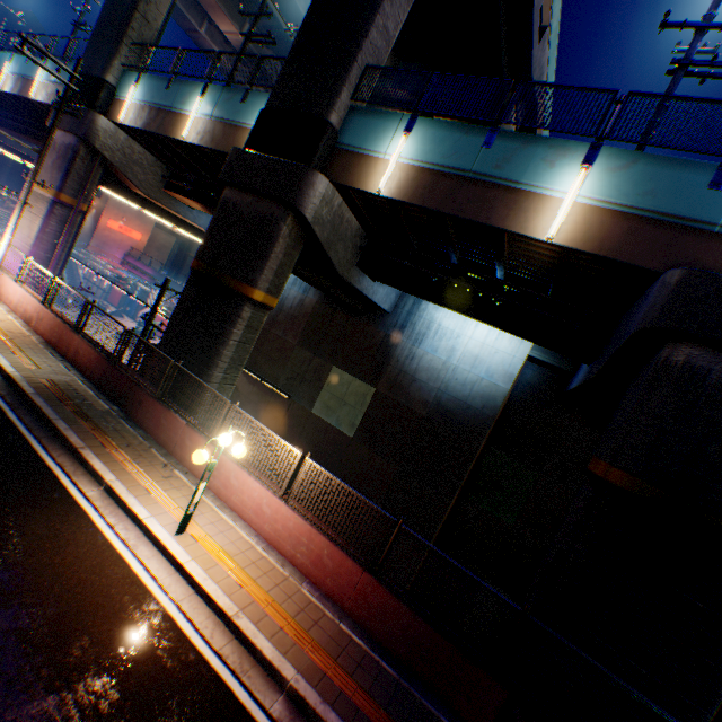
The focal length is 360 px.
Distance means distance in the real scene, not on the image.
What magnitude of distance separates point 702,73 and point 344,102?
9329 mm

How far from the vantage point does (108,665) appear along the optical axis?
15.9 ft

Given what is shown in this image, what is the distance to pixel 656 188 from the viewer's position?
8.11m

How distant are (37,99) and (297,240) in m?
22.2

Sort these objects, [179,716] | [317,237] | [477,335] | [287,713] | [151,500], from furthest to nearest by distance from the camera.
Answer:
1. [477,335]
2. [317,237]
3. [151,500]
4. [287,713]
5. [179,716]

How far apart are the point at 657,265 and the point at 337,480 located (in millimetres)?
8418

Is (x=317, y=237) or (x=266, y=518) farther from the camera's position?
(x=317, y=237)

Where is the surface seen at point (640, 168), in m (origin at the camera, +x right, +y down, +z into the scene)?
(6.41, -4.42, 8.29)

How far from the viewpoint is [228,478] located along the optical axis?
29.5 ft

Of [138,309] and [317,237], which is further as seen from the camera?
[138,309]

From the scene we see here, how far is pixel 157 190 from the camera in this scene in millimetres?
20562

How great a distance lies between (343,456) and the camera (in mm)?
19938

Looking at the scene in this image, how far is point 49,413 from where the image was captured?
9.17 metres

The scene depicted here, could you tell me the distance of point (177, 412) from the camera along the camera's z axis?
998 centimetres

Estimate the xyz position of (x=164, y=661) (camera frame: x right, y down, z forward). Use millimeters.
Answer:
(-2833, 4327, 5195)

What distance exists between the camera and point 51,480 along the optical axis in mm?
7430

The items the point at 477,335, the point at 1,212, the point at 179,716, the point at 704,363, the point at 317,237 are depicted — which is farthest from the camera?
the point at 1,212

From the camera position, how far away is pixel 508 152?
956cm

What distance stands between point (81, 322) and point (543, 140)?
49.9ft

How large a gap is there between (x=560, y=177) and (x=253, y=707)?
39.8ft

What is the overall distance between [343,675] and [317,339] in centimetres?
1709

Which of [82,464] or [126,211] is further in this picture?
[126,211]

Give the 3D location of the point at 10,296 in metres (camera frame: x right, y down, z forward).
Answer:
(-14.24, -2.64, 14.68)
